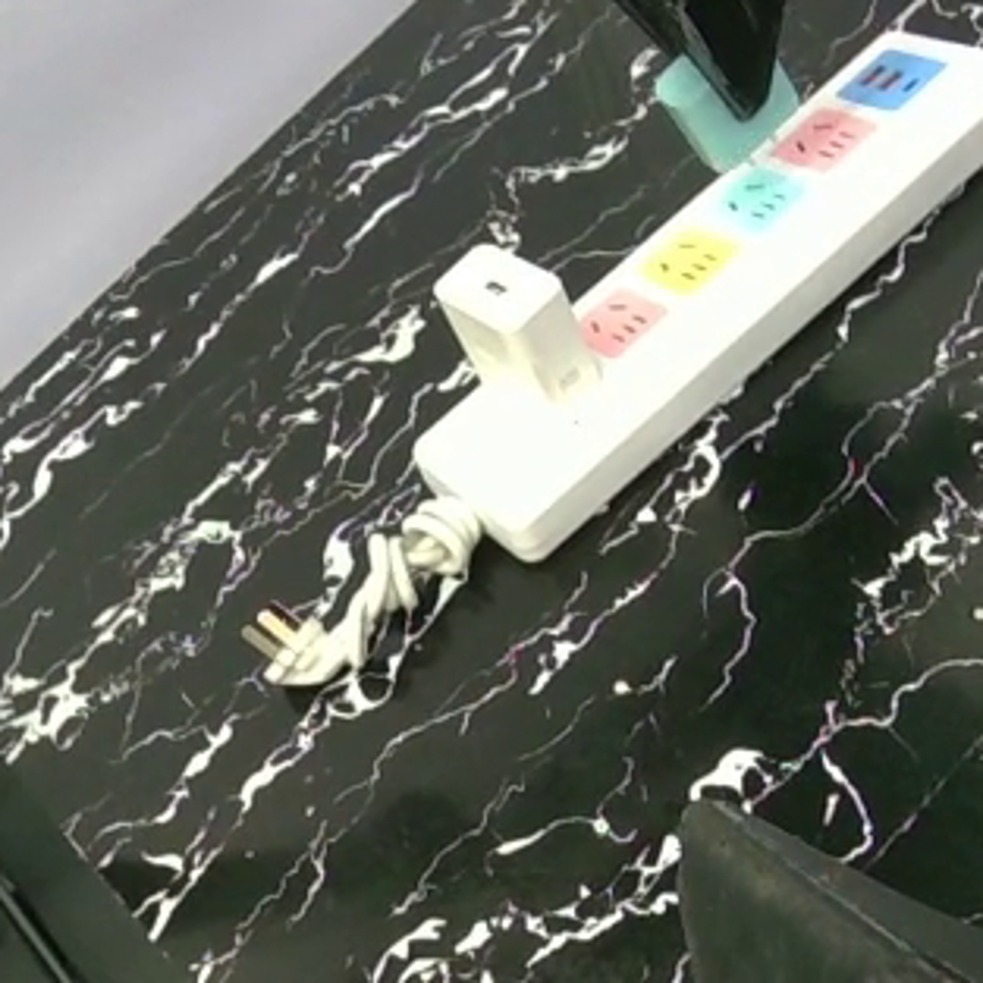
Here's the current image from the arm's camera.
[request] What's the camera depth reading for the white power strip? Use m.
[reply] approx. 0.522 meters
[request] Depth estimate for the teal plug, please. Use m.
[reply] approx. 0.495 meters
[request] I need the length of the white power strip. Use m.
[reply] approx. 0.300 meters
